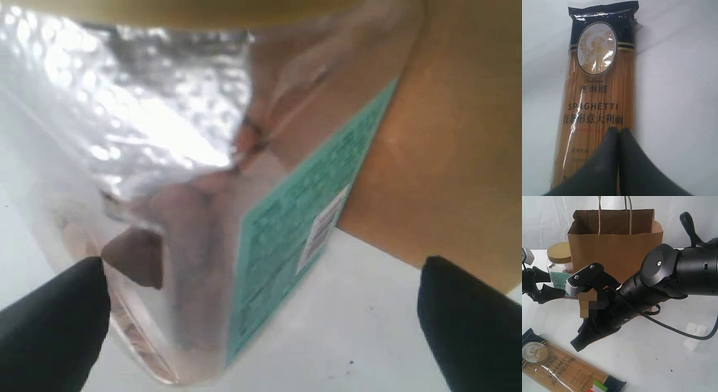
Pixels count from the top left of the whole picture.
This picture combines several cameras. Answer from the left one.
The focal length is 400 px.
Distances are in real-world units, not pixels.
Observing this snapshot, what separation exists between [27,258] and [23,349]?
0.12 metres

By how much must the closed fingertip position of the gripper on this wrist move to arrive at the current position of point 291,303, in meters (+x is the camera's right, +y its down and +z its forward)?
(0.013, 0.024, 0.060)

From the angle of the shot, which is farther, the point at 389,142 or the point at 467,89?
the point at 389,142

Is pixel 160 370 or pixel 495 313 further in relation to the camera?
pixel 160 370

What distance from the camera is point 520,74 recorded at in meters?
0.11

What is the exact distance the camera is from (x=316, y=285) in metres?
0.19

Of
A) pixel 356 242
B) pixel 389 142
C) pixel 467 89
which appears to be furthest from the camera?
pixel 356 242

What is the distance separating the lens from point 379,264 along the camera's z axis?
195 millimetres

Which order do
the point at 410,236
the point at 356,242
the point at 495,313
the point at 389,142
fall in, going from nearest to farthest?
the point at 495,313 → the point at 389,142 → the point at 410,236 → the point at 356,242

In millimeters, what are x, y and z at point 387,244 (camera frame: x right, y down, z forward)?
(60, 32, 191)

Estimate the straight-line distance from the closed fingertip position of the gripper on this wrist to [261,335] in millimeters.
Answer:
60

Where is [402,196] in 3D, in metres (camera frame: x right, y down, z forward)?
(0.058, 0.008, 0.164)

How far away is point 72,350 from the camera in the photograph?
0.10 meters

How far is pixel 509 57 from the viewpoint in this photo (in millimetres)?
109

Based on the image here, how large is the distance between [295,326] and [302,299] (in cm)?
1.3

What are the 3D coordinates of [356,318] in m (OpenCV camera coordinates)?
(0.042, 0.062, 0.177)

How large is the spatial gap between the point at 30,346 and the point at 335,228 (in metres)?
0.15

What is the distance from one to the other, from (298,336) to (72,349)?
9.8 centimetres

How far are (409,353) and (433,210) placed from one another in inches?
2.42

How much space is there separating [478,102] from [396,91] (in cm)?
2.4

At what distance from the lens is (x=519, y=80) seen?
0.366 ft

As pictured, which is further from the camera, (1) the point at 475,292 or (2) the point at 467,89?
(2) the point at 467,89

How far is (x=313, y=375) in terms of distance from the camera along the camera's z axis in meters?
0.16

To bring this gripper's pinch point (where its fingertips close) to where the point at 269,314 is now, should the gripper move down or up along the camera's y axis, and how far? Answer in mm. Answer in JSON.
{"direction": "down", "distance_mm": 25}

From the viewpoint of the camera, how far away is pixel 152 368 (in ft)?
0.51

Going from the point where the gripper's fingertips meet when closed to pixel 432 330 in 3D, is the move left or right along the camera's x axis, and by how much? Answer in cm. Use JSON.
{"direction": "right", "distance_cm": 4.6}

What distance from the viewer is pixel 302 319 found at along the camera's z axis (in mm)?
175
